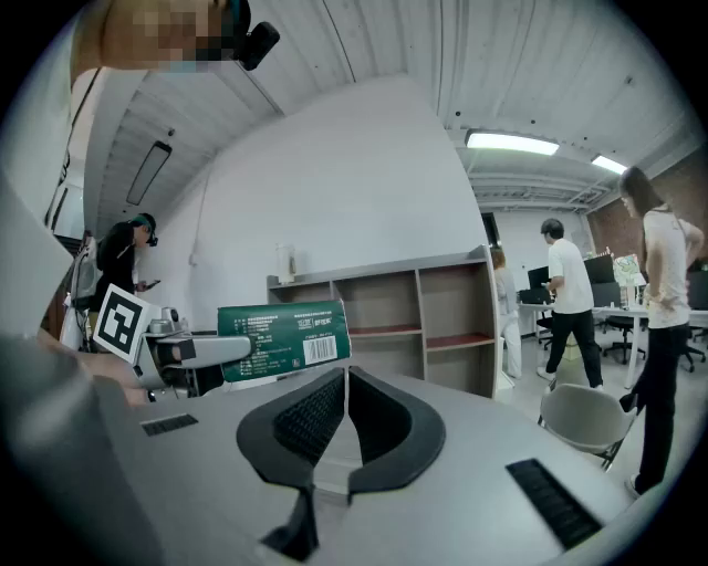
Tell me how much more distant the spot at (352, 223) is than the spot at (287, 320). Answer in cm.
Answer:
56.2 cm
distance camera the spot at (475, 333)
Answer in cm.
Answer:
56.8 cm
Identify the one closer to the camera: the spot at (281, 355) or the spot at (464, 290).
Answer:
the spot at (281, 355)
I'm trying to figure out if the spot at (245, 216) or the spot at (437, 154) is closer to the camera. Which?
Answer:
the spot at (437, 154)
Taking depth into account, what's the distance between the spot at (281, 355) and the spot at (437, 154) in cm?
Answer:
103.7 cm
